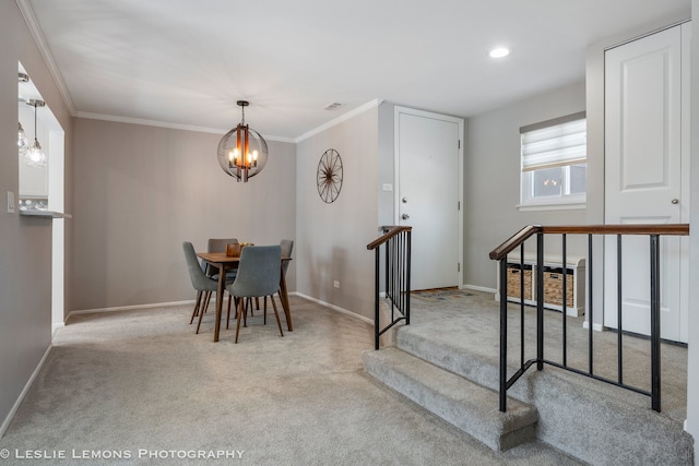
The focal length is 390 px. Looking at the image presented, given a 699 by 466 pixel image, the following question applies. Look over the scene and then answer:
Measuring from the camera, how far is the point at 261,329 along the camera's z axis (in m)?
4.06

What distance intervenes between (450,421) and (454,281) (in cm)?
287

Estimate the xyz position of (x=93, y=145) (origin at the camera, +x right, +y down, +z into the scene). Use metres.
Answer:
(-3.12, -1.07, 4.82)

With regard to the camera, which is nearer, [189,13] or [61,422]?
[61,422]

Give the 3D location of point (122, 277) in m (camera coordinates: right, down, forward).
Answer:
(-2.87, 0.57, 5.00)

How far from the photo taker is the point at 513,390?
84.8 inches

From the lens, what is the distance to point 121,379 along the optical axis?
276cm

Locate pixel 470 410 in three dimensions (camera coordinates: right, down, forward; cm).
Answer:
(62, 92, 204)

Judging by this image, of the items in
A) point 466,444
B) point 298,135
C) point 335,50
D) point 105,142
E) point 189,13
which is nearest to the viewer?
point 466,444

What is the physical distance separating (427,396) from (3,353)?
7.58ft

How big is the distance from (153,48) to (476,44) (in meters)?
2.45

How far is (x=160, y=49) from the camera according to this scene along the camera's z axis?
304 cm

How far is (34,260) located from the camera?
2742 millimetres

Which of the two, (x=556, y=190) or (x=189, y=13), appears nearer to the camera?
(x=189, y=13)

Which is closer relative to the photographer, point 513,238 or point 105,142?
point 513,238

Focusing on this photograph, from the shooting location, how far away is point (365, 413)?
229 centimetres

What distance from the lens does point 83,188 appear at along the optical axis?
477cm

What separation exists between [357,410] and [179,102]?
3.70m

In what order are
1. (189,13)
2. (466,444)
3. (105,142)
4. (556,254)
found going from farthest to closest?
(105,142)
(556,254)
(189,13)
(466,444)

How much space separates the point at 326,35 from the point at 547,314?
293 centimetres

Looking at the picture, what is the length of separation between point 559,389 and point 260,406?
1644mm

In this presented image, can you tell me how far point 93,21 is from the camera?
2.63 meters

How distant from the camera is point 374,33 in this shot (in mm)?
2811
